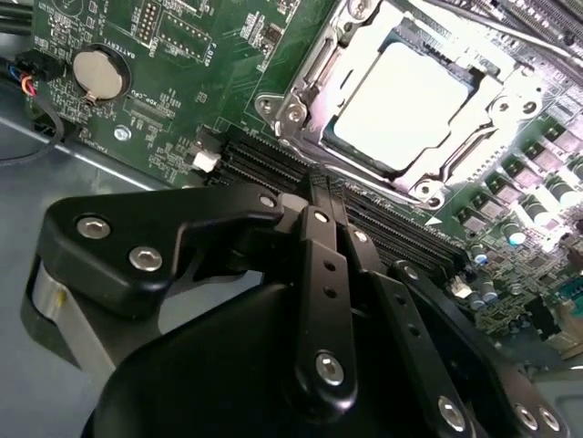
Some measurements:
Measured from the camera, point (557,46) is 5.2 in away.
Point (555,380) has a depth from the camera of 7.2 in.
Weighing point (71,99) against point (194,248) for camera distance, the nearer is point (194,248).
The distance between the lens and point (228,213) is 3.8 in.
As for point (341,183) and point (45,272), the farther away is point (341,183).
Point (557,46) lies at a distance from point (45,272) of about 6.9 in.
